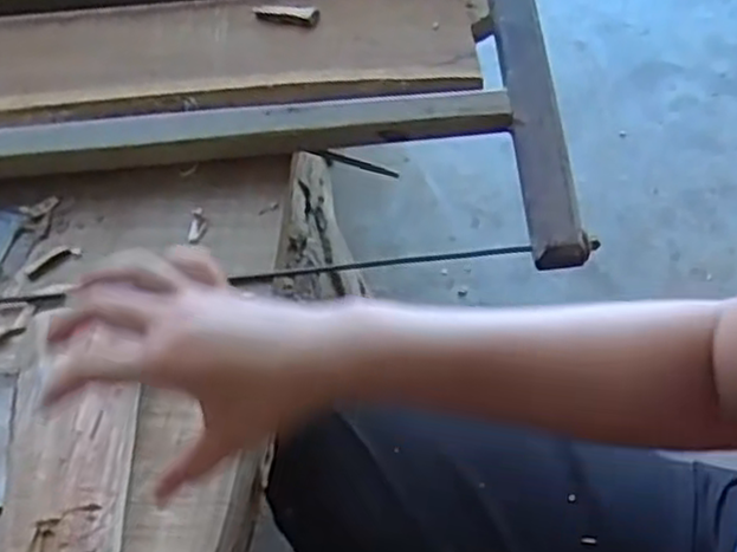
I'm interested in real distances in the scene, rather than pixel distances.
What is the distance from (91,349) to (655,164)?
0.74 m

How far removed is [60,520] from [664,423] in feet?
1.06

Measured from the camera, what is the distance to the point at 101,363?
1.377 ft

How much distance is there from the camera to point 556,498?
0.53 meters

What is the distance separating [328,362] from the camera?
42.5 cm

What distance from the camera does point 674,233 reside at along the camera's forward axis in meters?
0.92

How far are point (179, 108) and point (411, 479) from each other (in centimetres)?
31.1

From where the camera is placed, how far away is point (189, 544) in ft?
1.62

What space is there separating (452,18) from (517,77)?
3.25 inches

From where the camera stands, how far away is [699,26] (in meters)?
1.09

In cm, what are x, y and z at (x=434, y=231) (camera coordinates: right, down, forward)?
(8.0, -5.3, 96.8)

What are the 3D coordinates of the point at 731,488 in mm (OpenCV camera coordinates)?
(240, 140, 541)

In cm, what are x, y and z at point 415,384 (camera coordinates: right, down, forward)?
(2.6, 5.4, 43.1)

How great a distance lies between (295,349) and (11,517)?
0.19 metres

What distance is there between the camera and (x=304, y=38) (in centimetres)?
66.5

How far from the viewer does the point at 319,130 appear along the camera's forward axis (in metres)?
0.61

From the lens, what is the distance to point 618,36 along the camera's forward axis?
1.10 meters
